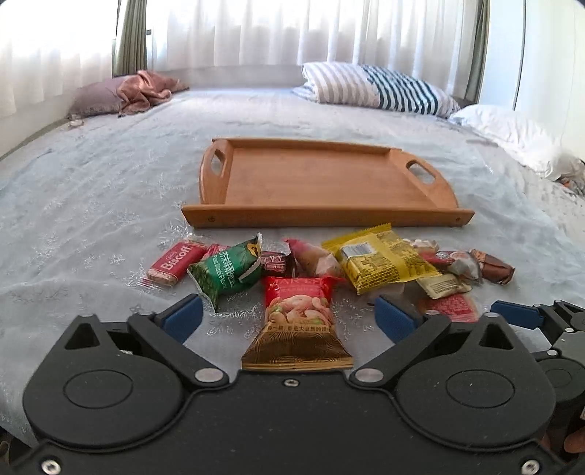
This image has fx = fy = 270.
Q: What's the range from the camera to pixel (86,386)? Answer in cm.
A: 4.4 cm
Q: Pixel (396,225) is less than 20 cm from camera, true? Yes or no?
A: no
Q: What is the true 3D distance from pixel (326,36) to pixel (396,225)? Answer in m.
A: 1.568 m
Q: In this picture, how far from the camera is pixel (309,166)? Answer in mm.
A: 430 mm
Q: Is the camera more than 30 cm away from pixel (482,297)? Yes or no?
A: no
